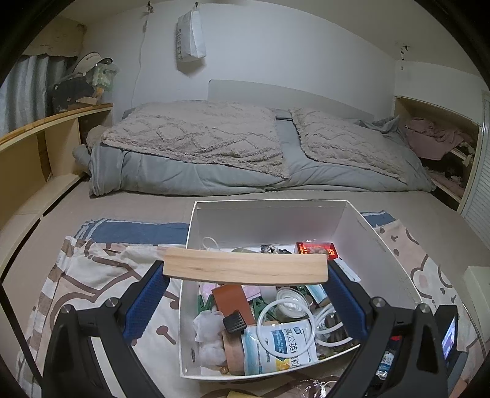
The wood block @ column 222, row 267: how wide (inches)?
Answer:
about 0.7 inches
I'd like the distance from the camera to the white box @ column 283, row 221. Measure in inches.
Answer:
about 14.1 inches
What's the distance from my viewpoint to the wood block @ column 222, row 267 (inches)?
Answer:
about 3.9 inches
